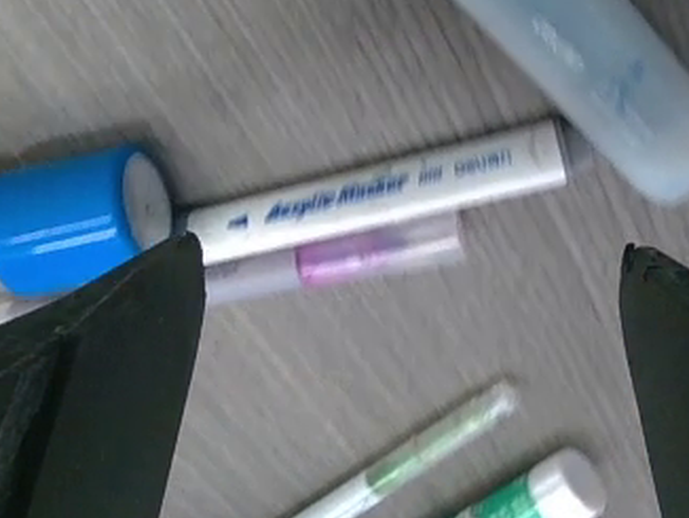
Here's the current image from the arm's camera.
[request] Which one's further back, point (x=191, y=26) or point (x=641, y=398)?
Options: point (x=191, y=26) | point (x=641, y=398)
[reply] point (x=191, y=26)
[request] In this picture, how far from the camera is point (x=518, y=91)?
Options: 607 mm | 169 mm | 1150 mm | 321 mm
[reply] 169 mm
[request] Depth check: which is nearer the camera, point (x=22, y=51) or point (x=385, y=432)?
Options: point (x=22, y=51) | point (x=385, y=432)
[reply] point (x=22, y=51)
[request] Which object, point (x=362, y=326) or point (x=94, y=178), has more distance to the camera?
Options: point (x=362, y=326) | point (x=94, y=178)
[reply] point (x=362, y=326)
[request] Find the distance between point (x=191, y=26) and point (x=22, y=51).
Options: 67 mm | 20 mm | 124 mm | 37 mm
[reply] 37 mm
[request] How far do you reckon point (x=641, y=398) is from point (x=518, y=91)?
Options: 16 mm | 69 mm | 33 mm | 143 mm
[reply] 69 mm
